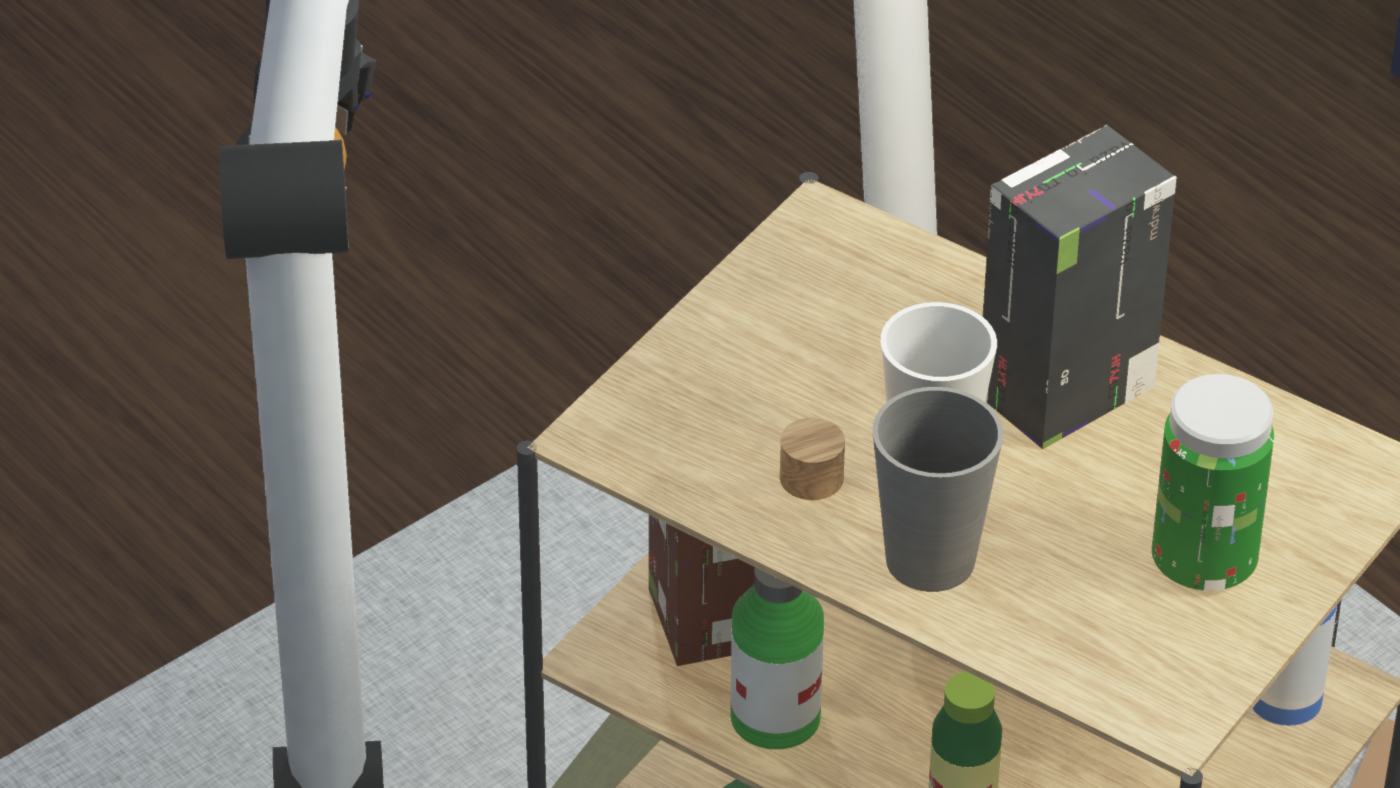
estimated depth of the cylinder @ (x=812, y=458) (metres) = 2.61
the box @ (x=1076, y=284) z-depth (metres) = 2.58
the spot at pixel (x=134, y=137) farther than the spot at pixel (x=1121, y=412) by (metres) = 1.78
the spot at pixel (x=739, y=783) vs the spot at pixel (x=232, y=153) farther = spot at pixel (x=739, y=783)
the bottle @ (x=776, y=664) depth estimate (metres) = 2.69
